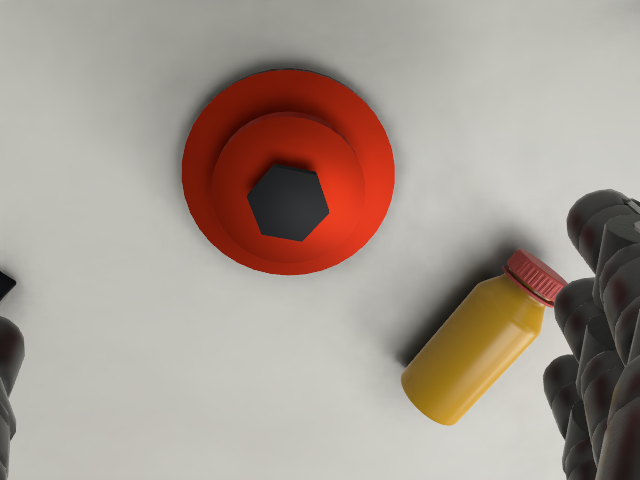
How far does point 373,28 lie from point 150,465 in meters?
0.293

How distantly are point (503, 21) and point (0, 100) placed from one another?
0.235 m

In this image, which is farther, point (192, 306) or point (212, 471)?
point (212, 471)

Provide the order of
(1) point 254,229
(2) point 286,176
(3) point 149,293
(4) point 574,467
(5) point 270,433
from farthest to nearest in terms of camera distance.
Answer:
(5) point 270,433 → (3) point 149,293 → (1) point 254,229 → (2) point 286,176 → (4) point 574,467

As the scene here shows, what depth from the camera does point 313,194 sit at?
0.226 meters

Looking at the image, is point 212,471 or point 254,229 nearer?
point 254,229

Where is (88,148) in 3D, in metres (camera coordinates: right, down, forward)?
(-0.112, -0.044, 0.259)

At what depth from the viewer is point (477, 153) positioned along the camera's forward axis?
0.883 ft

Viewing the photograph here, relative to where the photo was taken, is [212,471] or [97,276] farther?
[212,471]

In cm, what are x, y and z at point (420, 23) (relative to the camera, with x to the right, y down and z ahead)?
(4.6, -9.9, 24.3)

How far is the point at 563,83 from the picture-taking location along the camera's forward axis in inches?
10.12

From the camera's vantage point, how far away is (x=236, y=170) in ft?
0.770

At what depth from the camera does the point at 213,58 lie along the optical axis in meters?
0.245

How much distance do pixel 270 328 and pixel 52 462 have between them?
0.560ft

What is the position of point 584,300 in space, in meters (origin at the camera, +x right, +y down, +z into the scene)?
(0.062, 0.014, 0.125)

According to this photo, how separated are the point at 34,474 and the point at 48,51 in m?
0.263

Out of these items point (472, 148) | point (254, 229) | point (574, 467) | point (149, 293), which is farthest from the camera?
point (149, 293)

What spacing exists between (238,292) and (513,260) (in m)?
0.147

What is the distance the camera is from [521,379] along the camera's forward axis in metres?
0.328

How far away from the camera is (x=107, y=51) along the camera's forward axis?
242 millimetres

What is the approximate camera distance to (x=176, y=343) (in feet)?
1.006

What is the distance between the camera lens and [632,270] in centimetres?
8.9

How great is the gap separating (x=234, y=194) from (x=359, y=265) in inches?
3.42
